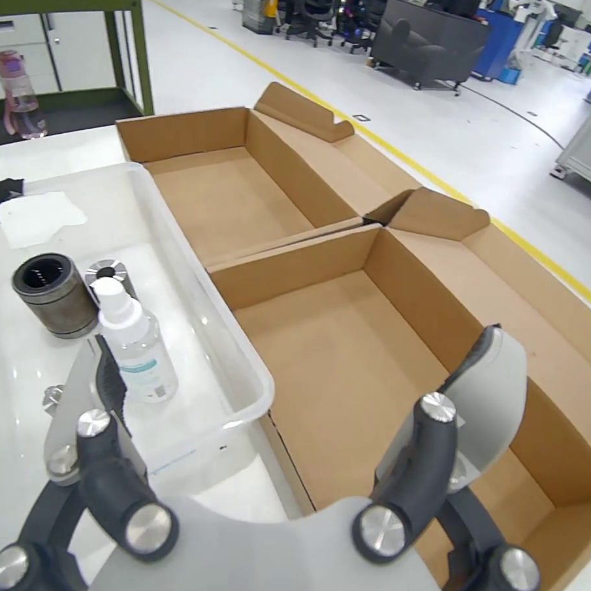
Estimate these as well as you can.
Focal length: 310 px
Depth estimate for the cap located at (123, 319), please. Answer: It's 0.197 m away.
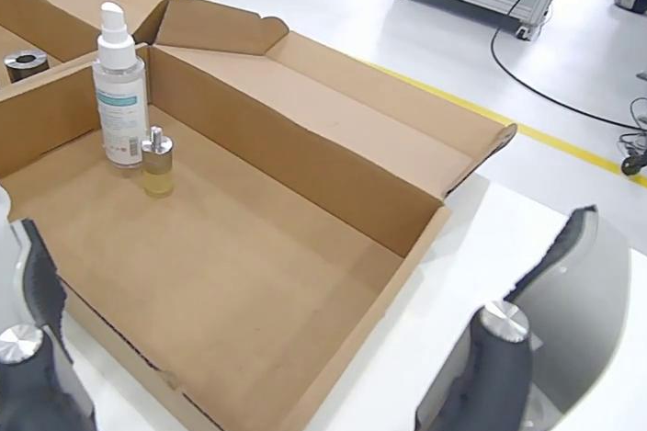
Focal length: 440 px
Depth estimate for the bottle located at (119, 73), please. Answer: It's 0.341 m away.
